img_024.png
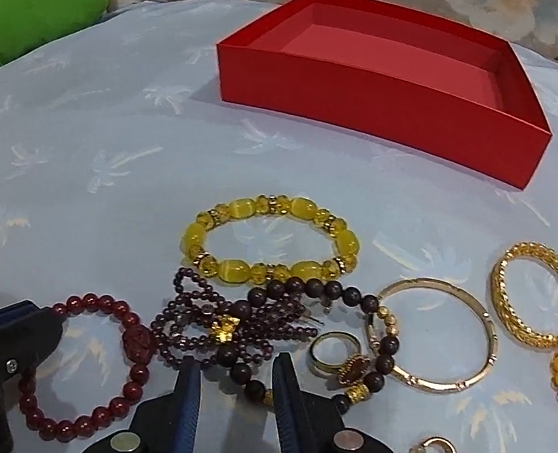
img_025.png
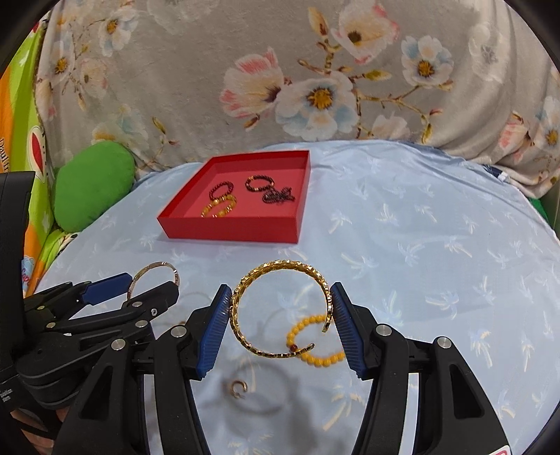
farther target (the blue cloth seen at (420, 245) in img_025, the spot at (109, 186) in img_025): spot at (109, 186) in img_025
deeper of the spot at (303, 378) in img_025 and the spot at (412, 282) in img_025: spot at (412, 282) in img_025
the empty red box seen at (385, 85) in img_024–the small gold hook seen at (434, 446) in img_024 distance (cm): 21
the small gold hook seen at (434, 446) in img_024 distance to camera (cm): 12
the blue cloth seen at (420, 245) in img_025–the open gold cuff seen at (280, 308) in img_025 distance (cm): 22
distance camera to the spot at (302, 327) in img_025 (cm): 21
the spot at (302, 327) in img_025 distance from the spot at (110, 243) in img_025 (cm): 44
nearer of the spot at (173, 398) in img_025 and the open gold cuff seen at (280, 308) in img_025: spot at (173, 398) in img_025
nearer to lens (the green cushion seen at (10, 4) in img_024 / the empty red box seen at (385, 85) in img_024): empty red box
